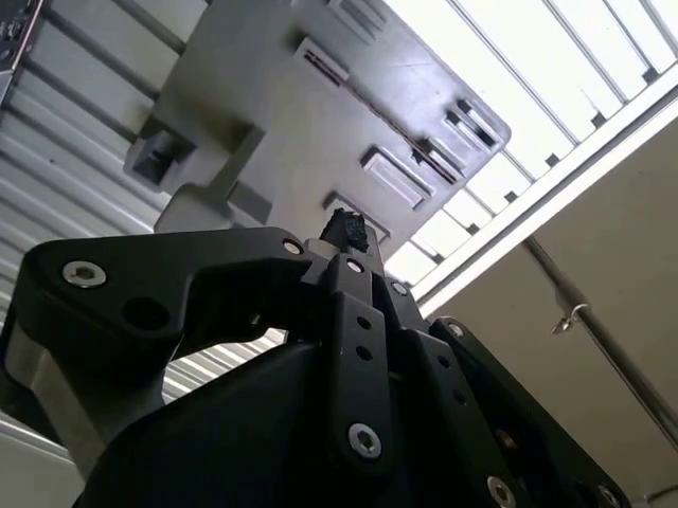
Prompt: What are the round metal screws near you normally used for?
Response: Fastening parts together

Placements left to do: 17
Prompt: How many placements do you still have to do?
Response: I have 17 placements left to do.

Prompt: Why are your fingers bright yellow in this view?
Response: They're black, not yellow.

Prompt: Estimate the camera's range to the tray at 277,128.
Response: Its depth is about 30.6cm.

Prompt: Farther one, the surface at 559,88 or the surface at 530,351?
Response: The surface at 530,351, by depth.

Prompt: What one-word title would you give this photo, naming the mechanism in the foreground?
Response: Gripper

